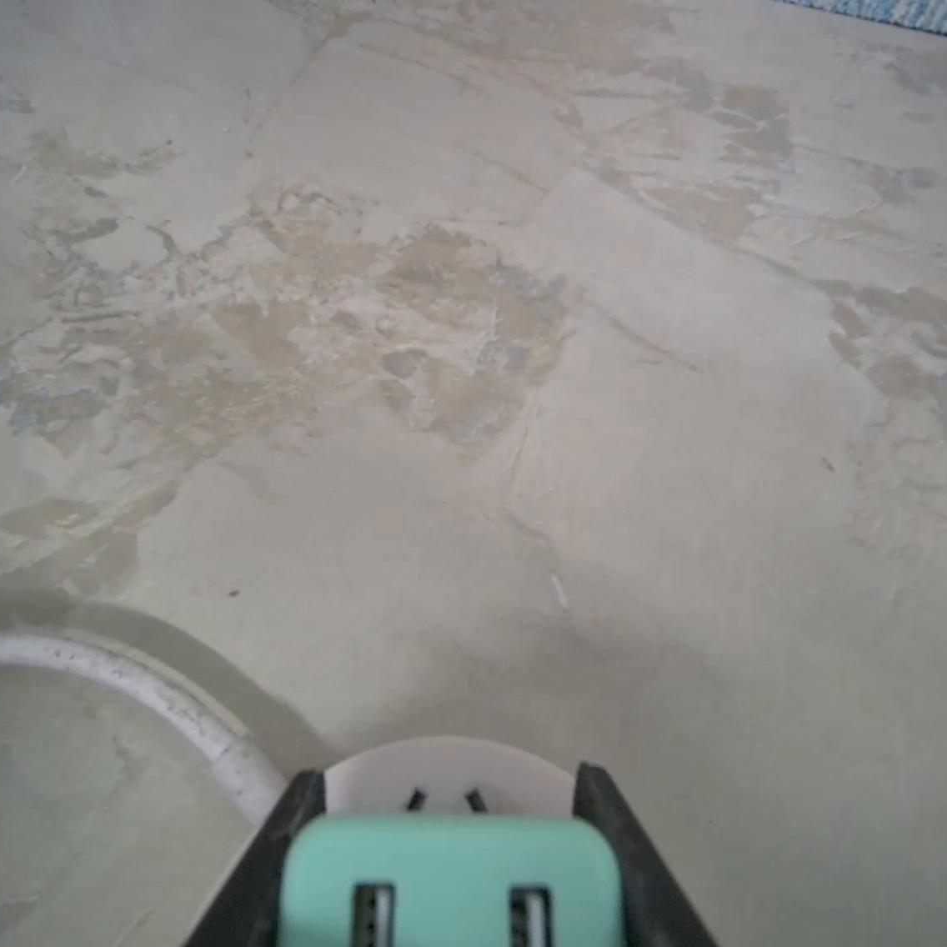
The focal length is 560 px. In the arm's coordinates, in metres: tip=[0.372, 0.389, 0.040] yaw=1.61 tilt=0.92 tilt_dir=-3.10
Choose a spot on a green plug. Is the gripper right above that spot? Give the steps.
Green plug: pixel (448, 909)
Spot straight below the gripper: (440, 815)
Gap right in the picture ~ 0.001 m
Gap up in the picture ~ -0.008 m
Picture right, in the arm's axes = (cos(yaw), sin(yaw)) = (cos(1.61), sin(1.61)) = (-0.039, 0.999)
Picture up, in the arm's axes = (-sin(yaw), cos(yaw)) = (-0.999, -0.039)
Move = gap right * picture right + gap up * picture up = 0.001 * (-0.039, 0.999) + (-0.008) * (-0.999, -0.039) = (0.008, 0.001) m
New position = tip + move = (0.372, 0.389) + (0.008, 0.001) = (0.380, 0.390) m
Length of the move = sqrt(0.008**2 + 0.001**2) = 0.008 m
Lined up (within 0.02 m)? 0.008 < 0.02, so yes
